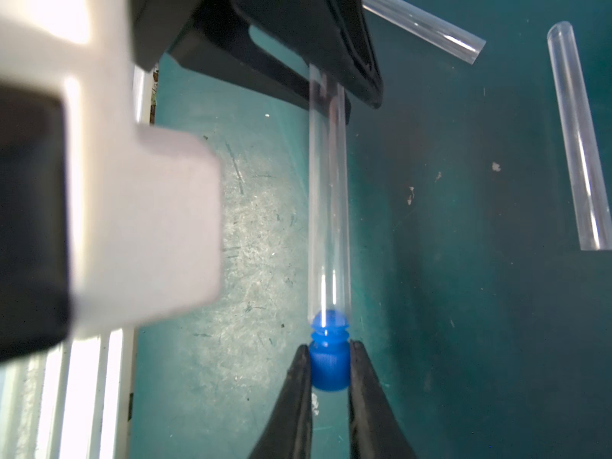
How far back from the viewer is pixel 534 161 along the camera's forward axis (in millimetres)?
163

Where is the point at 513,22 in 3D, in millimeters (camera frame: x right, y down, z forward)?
(160, -148, 178)

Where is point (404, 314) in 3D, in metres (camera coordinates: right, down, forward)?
(0.065, 0.051, 0.167)

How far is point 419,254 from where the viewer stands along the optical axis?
17.0cm

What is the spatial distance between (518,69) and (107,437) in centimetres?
37.9

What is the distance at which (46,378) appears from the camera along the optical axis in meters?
0.209

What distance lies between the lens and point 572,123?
0.162 meters

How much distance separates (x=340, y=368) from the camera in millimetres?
91

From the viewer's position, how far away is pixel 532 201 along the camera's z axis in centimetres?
16.1

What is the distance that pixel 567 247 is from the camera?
153mm

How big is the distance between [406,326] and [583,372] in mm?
102

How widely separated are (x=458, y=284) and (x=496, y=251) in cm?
3.3

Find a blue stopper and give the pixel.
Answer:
(330, 363)

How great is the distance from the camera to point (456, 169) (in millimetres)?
173

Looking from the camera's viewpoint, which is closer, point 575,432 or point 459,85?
point 575,432

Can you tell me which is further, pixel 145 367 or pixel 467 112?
pixel 145 367

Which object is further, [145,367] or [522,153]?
[145,367]

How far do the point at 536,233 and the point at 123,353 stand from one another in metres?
0.295
